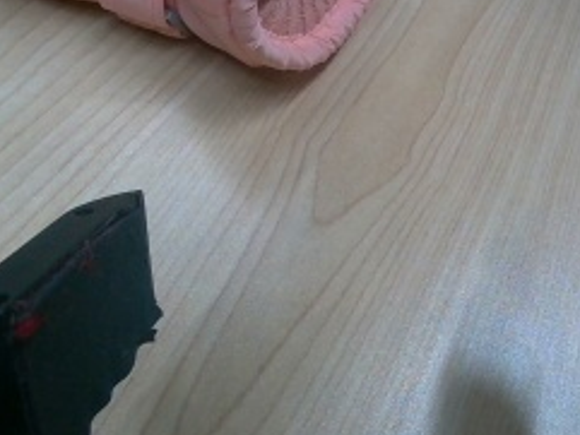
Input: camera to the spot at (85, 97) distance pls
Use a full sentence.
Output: From the look of it, the spot at (85, 97) is 14.9 cm from the camera.
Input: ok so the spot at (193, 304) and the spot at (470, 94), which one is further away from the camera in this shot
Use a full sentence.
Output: Between the spot at (193, 304) and the spot at (470, 94), the greater distance from the camera belongs to the spot at (470, 94).
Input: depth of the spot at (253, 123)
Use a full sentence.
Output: The distance from the camera to the spot at (253, 123) is 14.8 cm.
